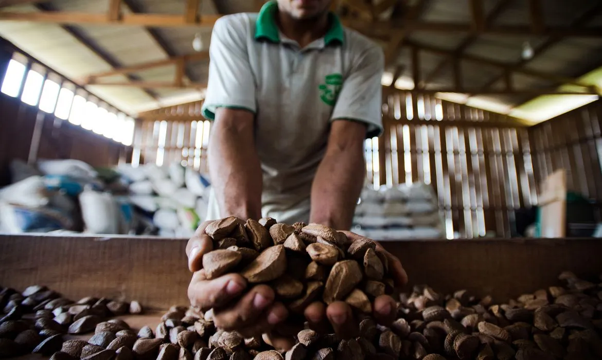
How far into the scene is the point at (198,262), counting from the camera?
That's 48.3 centimetres.
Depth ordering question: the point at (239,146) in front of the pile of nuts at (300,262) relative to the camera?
No.
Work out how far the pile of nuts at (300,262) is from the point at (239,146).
28.8 centimetres
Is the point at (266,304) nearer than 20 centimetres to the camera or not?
No.
